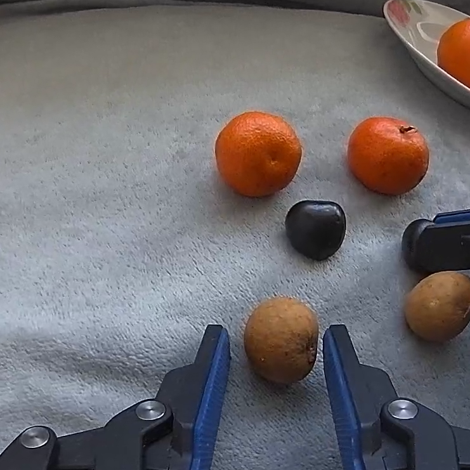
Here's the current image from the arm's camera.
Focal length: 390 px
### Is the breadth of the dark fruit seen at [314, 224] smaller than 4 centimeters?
Yes.

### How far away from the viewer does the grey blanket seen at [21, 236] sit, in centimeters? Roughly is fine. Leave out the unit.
14

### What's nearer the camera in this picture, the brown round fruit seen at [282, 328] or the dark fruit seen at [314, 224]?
brown round fruit

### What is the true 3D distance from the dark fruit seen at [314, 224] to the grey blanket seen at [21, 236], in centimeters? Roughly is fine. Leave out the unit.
12

